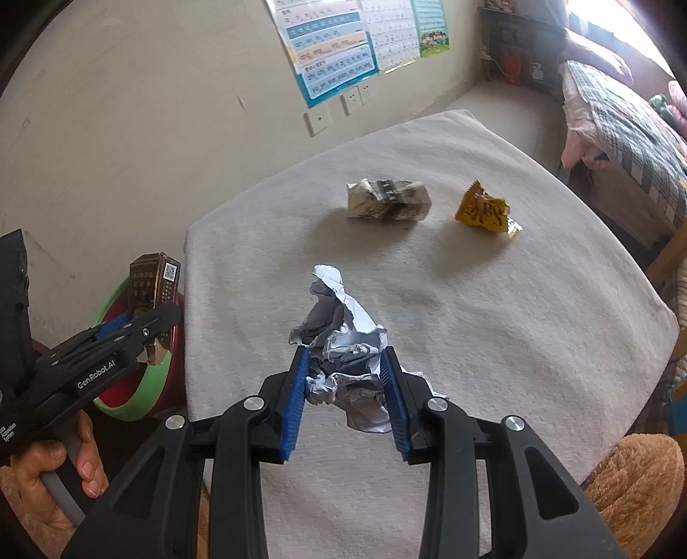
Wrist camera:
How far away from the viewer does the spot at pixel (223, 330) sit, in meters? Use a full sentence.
The estimated depth of the spot at pixel (223, 330) from the camera is 0.273 m.

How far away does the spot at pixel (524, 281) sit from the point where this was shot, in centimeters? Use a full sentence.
In this image, the depth of the spot at pixel (524, 281) is roughly 21.4 cm.

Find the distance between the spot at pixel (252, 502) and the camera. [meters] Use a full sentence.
The estimated depth of the spot at pixel (252, 502) from the camera is 0.043 m.

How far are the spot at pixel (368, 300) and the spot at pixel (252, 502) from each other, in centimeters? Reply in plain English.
Straight-line distance, the spot at pixel (368, 300) to the spot at pixel (252, 502): 21.4 cm.

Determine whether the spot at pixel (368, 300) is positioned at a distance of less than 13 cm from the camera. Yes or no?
No

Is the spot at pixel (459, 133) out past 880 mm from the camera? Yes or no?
No

